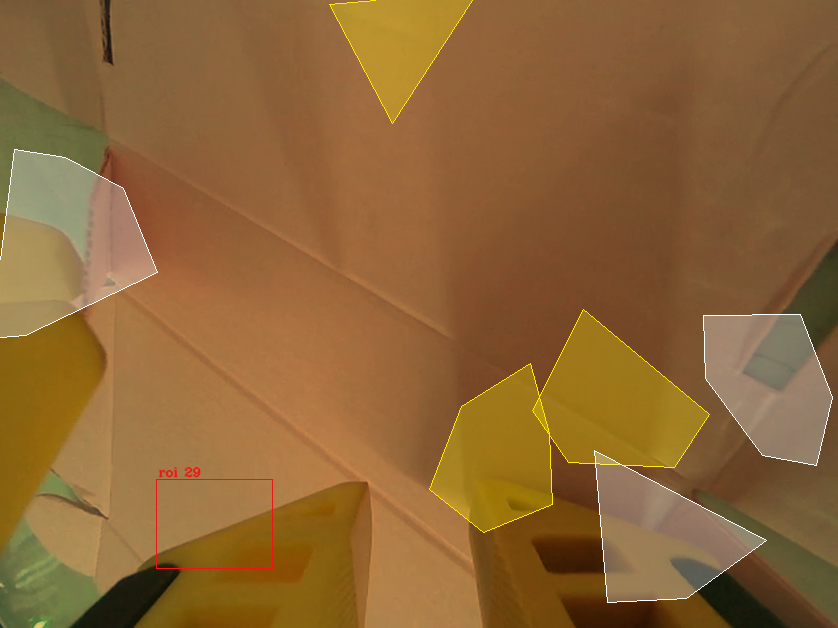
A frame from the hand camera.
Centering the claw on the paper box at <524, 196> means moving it 15mm right and 55mm up.
